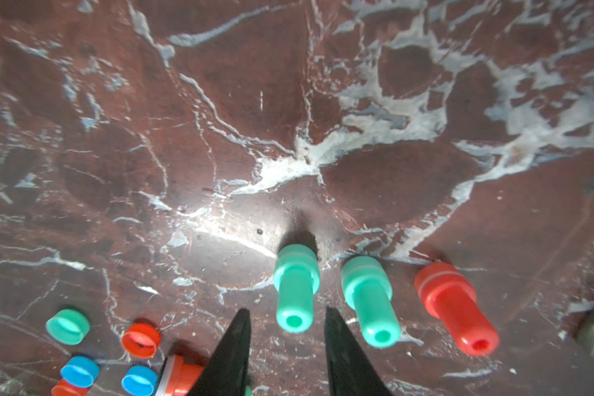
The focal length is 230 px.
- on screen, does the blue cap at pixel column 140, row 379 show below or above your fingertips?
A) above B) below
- B)
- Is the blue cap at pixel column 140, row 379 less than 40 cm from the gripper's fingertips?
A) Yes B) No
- A)
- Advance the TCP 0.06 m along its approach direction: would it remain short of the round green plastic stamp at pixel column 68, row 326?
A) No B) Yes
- A)
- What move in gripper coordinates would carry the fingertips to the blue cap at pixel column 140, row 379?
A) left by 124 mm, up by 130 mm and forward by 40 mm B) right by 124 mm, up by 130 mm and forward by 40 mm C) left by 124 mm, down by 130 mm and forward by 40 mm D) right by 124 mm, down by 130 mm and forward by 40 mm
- C)
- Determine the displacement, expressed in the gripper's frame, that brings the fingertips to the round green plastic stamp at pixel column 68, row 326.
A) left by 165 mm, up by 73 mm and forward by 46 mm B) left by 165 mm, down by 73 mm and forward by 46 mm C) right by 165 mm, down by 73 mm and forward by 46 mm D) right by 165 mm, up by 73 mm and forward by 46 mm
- B)
